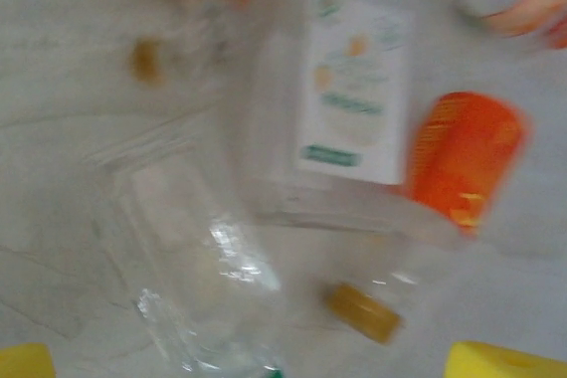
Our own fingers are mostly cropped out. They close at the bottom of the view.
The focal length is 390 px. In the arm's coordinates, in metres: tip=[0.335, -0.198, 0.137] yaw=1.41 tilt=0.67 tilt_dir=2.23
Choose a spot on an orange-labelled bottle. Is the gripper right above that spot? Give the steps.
Orange-labelled bottle: pixel (460, 156)
Going straight down, the gripper lands at: (138, 291)
Offset right in the image ≈ 0.157 m
Offset up in the image ≈ 0.068 m
Image right, in the arm's axes = (cos(yaw), sin(yaw)) = (cos(1.41), sin(1.41)) = (0.160, 0.987)
Image up, in the arm's axes = (-sin(yaw), cos(yaw)) = (-0.987, 0.160)
Move = offset right * image right + offset up * image up = 0.157 * (0.160, 0.987) + 0.068 * (-0.987, 0.160) = (-0.042, 0.166) m
Goal = tip + move = (0.335, -0.198) + (-0.042, 0.166) = (0.293, -0.032) m
Length of the move = sqrt((-0.042)^2 + 0.166^2) = 0.171 m
Lined up (within 0.02 m)? 0.171 >= 0.02, so no
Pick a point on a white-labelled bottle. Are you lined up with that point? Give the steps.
White-labelled bottle: pixel (350, 86)
Going straight down, the gripper lands at: (138, 291)
Offset right in the image ≈ 0.083 m
Offset up in the image ≈ 0.095 m
Image right, in the arm's axes = (cos(yaw), sin(yaw)) = (cos(1.41), sin(1.41)) = (0.160, 0.987)
Image up, in the arm's axes = (-sin(yaw), cos(yaw)) = (-0.987, 0.160)
Move = offset right * image right + offset up * image up = 0.083 * (0.160, 0.987) + 0.095 * (-0.987, 0.160) = (-0.080, 0.097) m
Goal = tip + move = (0.335, -0.198) + (-0.080, 0.097) = (0.255, -0.101) m
Length of the move = sqrt((-0.080)^2 + 0.097^2) = 0.126 m
Lined up (within 0.02 m)? 0.126 >= 0.02, so no
